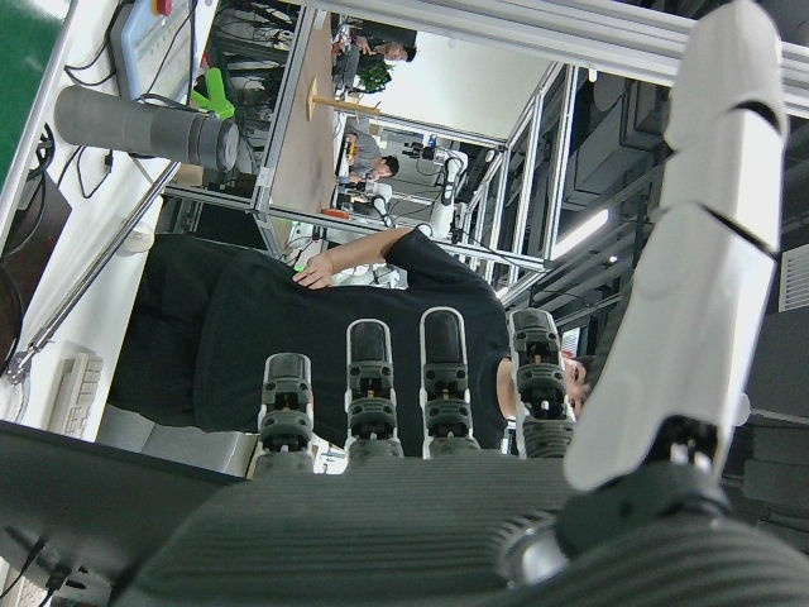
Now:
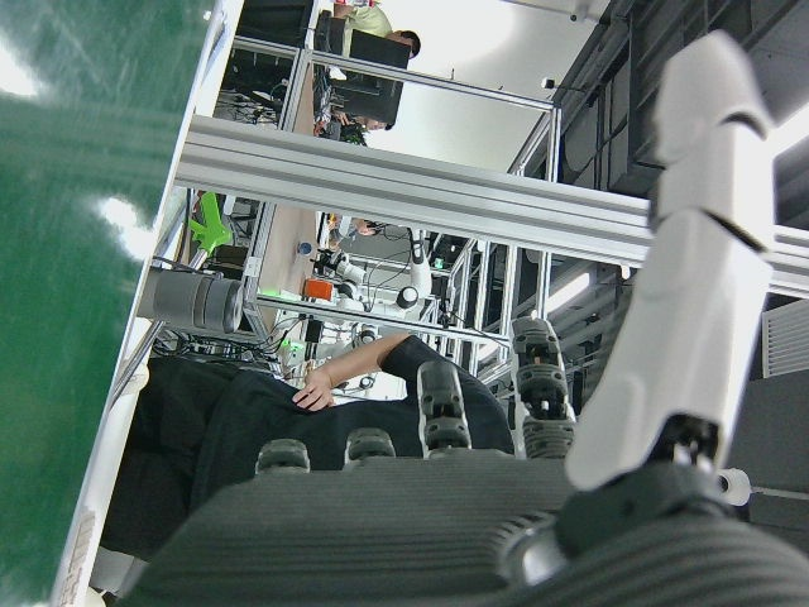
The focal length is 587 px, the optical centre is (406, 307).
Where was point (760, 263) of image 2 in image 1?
on the gripper
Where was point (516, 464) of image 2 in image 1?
on the gripper
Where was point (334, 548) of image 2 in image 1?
on the gripper
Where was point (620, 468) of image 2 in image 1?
on the gripper
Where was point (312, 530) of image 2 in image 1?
on the gripper
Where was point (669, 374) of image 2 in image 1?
moved
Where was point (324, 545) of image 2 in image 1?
on the gripper
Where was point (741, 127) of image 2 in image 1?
moved
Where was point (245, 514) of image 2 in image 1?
on the gripper
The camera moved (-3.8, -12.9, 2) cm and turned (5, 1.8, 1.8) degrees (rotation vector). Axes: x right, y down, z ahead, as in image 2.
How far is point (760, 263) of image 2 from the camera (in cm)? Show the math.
Match in image 1: it moves with the camera, so can't triangulate
Estimated depth ≈ 10.0 cm
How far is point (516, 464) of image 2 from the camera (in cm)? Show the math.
Match in image 1: it moves with the camera, so can't triangulate
Estimated depth ≈ 13.1 cm
